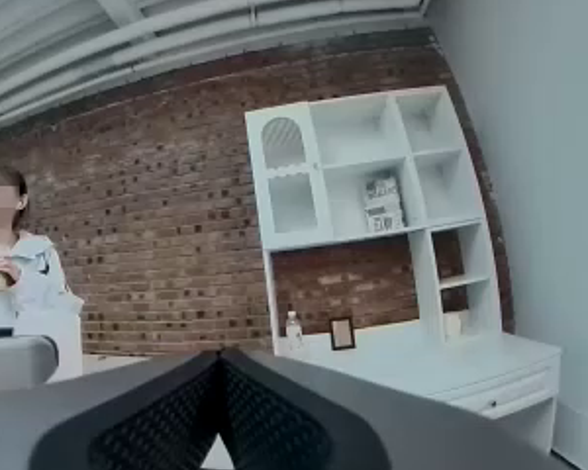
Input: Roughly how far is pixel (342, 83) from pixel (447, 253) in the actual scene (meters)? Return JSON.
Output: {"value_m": 1.08}
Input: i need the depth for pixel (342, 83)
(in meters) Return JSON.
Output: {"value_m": 1.61}
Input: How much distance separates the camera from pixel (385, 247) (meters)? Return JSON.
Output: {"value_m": 1.53}
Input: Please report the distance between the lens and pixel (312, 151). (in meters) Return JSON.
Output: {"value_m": 1.24}
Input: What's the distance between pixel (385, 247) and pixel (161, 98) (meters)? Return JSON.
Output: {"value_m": 1.56}
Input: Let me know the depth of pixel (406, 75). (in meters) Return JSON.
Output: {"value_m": 1.62}
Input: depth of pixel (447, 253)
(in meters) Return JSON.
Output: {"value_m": 1.50}
